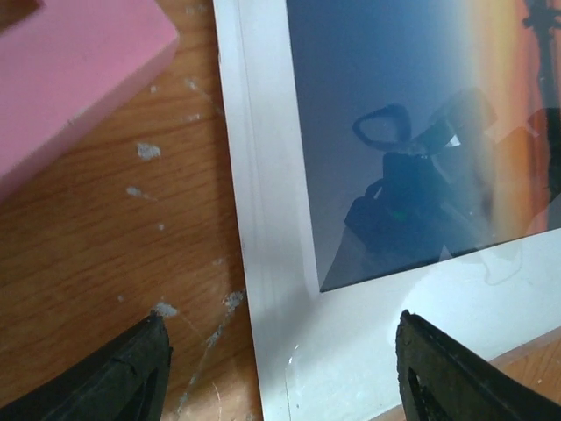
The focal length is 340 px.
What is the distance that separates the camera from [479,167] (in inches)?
6.26

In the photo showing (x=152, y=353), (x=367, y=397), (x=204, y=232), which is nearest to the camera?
(x=152, y=353)

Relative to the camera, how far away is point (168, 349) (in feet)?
0.313

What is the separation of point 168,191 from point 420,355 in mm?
79

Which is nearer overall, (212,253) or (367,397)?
(212,253)

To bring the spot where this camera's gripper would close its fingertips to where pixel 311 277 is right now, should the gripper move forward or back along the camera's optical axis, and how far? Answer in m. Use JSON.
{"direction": "forward", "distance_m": 0.025}

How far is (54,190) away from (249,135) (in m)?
0.057

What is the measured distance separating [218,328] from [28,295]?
5.1cm

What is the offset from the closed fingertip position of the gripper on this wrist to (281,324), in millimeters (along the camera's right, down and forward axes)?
(0, 3, 20)

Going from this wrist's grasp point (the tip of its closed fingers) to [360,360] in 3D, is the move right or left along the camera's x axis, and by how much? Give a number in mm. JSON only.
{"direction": "right", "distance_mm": 30}

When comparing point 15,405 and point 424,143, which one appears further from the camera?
point 424,143

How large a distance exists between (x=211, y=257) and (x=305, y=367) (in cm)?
5.2

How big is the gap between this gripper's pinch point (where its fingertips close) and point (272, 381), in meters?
0.028

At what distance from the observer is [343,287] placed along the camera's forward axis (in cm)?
12.6

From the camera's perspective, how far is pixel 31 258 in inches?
3.37

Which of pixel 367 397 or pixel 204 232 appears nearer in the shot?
pixel 204 232

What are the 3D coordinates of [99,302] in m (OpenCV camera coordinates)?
(-0.048, 0.024, 0.092)

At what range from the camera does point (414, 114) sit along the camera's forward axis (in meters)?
0.142

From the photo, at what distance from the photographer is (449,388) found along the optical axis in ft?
0.218

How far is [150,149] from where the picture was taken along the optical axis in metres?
0.098

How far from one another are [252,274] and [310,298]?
24 millimetres

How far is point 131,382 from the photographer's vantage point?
74 mm

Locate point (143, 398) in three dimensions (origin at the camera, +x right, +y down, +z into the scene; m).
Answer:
(-0.032, 0.045, 0.082)

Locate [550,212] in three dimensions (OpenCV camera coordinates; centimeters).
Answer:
(14.9, 0.1, 18.5)

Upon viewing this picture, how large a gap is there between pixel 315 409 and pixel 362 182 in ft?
0.273

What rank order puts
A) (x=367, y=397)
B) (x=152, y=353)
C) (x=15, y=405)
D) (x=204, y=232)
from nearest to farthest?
(x=15, y=405) < (x=152, y=353) < (x=204, y=232) < (x=367, y=397)

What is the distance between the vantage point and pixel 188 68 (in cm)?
10.3
